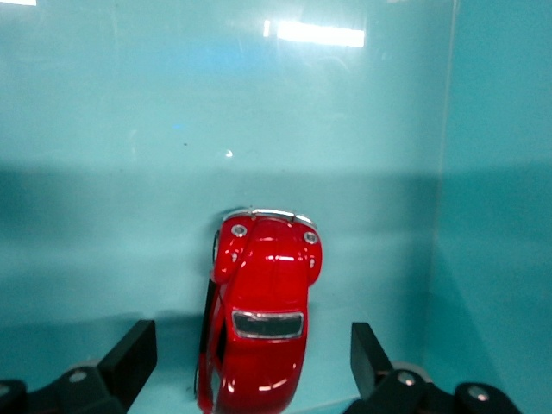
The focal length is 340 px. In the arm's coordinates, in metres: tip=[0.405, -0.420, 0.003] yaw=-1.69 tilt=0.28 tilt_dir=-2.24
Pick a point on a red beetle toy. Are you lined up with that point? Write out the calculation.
Red beetle toy: pixel (263, 310)
Spot straight below the gripper: (256, 329)
Gap right in the image ~ -0.001 m
Gap up in the image ~ 0.027 m
Image right, in the arm's axes = (cos(yaw), sin(yaw)) = (cos(-1.69), sin(-1.69)) = (-0.119, -0.993)
Image up, in the arm's axes = (-sin(yaw), cos(yaw)) = (0.993, -0.119)
Move = gap right * image right + gap up * image up = -0.001 * (-0.119, -0.993) + 0.027 * (0.993, -0.119) = (0.027, -0.002) m
Goal = tip + move = (0.405, -0.420) + (0.027, -0.002) = (0.432, -0.422) m
Length of the move = sqrt(0.027**2 + (-0.002)**2) = 0.027 m
Lined up (within 0.02 m)? 0.027 >= 0.02, so no
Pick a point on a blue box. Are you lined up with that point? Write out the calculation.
Blue box: pixel (103, 129)
Spot straight below the gripper: (256, 329)
Gap right in the image ~ -0.057 m
Gap up in the image ~ 0.097 m
Image right, in the arm's axes = (cos(yaw), sin(yaw)) = (cos(-1.69), sin(-1.69)) = (-0.119, -0.993)
Image up, in the arm's axes = (-sin(yaw), cos(yaw)) = (0.993, -0.119)
Move = gap right * image right + gap up * image up = -0.057 * (-0.119, -0.993) + 0.097 * (0.993, -0.119) = (0.103, 0.045) m
Goal = tip + move = (0.405, -0.420) + (0.103, 0.045) = (0.508, -0.375) m
Length of the move = sqrt(0.103**2 + 0.045**2) = 0.112 m
Lined up (within 0.02 m)? 0.112 >= 0.02, so no
